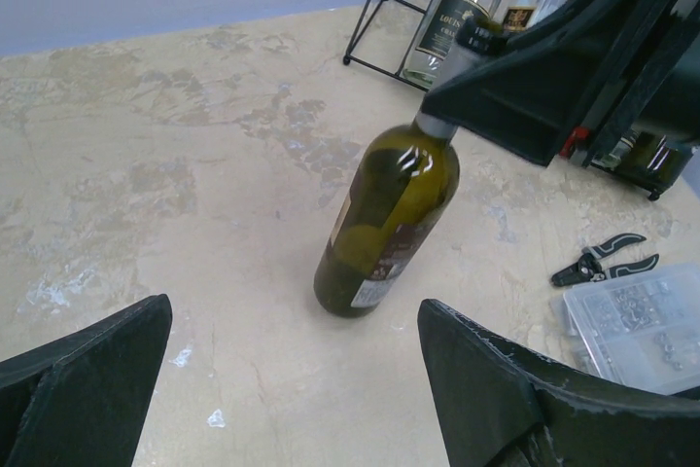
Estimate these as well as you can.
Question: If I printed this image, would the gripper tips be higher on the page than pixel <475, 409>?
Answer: yes

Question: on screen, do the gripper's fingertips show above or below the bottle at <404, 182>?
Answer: below

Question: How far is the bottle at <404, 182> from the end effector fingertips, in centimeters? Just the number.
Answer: 17.9

